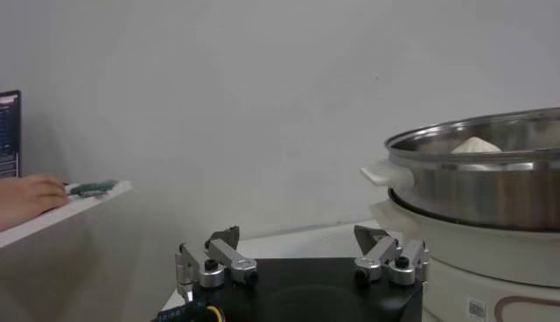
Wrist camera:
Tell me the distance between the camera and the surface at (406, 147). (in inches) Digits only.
17.8

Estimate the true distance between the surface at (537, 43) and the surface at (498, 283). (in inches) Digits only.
23.2

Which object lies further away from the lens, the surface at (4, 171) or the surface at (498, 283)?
surface at (4, 171)

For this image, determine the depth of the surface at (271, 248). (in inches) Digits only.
25.4

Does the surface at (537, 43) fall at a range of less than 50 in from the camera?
yep

